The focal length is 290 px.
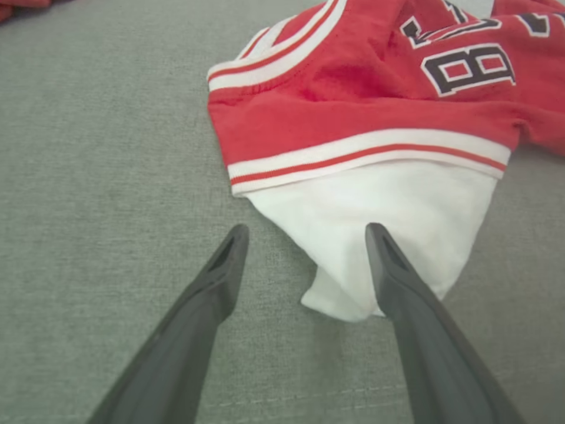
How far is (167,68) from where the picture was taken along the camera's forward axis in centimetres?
20.5

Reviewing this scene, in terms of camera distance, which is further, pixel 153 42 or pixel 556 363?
pixel 153 42

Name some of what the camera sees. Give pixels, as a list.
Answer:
- white sleeve (397, 235)

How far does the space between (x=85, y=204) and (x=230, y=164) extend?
71 millimetres

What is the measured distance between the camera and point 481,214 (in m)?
0.142

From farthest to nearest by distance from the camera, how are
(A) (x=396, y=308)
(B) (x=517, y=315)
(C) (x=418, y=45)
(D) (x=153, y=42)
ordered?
(D) (x=153, y=42) → (C) (x=418, y=45) → (B) (x=517, y=315) → (A) (x=396, y=308)

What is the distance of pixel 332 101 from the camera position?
0.535 feet

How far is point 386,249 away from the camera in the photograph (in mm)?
91

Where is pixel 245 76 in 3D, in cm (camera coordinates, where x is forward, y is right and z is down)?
(17.9, -2.3, -8.2)

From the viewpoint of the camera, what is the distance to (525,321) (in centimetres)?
13.1

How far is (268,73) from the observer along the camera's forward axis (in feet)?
0.589

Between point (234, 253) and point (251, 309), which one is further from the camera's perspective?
point (251, 309)

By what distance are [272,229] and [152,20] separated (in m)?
0.232

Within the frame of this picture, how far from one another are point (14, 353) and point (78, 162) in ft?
0.299

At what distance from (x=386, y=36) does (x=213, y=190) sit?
0.457ft

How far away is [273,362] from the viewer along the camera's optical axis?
4.50 inches

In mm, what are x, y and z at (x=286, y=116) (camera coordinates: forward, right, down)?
(162, 2, -53)

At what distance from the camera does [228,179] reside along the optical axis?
15.4 centimetres
